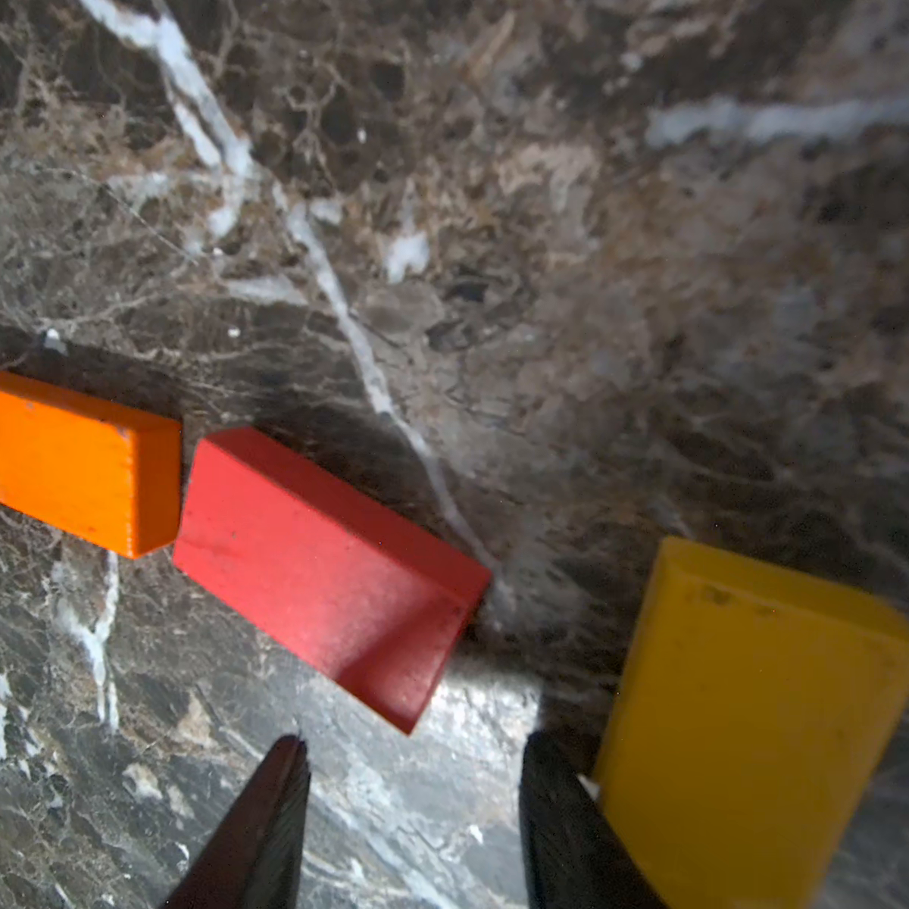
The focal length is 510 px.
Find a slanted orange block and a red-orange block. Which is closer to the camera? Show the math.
Slanted orange block: at (77, 459), depth ≈ 11.6 cm
Red-orange block: at (360, 591), depth ≈ 9.1 cm
Compare the depths: 9.1 < 11.6
Closer: red-orange block
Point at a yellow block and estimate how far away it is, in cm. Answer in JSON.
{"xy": [774, 664], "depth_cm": 6.7}
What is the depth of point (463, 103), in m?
0.08
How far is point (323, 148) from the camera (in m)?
0.09
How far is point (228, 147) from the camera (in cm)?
10.2
